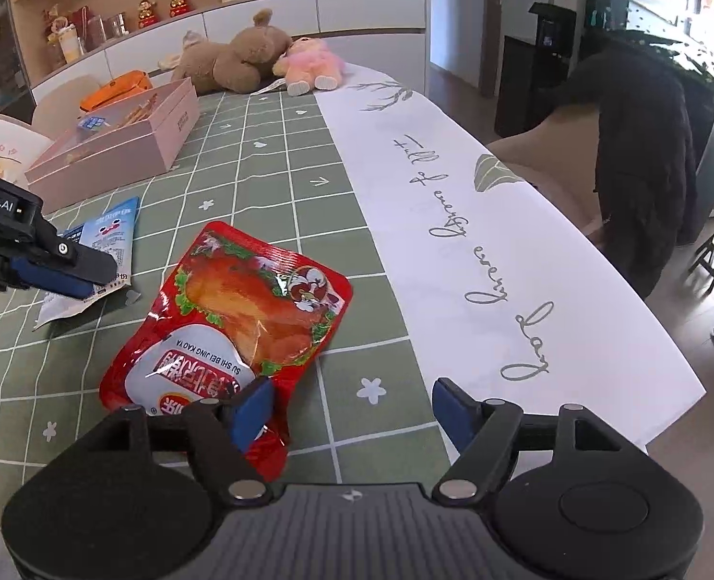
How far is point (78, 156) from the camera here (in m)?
0.289

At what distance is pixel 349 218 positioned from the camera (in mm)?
257

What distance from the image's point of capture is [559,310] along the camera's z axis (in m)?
0.168

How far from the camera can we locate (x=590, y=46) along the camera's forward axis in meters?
1.320

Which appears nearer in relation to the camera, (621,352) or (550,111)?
(621,352)

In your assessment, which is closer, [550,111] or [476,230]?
[476,230]

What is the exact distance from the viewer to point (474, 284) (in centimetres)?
20.6

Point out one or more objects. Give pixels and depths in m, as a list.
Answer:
- open pink box (119, 139): 0.295 m
- dark coat (637, 168): 0.546 m
- blue packet (109, 235): 0.244 m
- pink plush toy (311, 67): 0.473 m
- brown teddy bear (239, 57): 0.482 m
- green checked tablecloth (272, 168): 0.318 m

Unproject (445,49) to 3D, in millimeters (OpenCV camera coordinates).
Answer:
(889, -2426, 2926)

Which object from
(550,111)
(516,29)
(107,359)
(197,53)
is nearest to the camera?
(107,359)

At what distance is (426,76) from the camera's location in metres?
1.277

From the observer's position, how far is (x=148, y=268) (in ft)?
0.769

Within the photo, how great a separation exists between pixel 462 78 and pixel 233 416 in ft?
12.028

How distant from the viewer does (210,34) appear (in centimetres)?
99.2

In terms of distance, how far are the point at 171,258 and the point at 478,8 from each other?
3205 mm

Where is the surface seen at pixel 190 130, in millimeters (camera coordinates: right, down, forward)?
(-230, -223, 422)

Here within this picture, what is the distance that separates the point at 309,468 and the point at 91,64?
1.604 metres

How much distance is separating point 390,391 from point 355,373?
1.9 cm
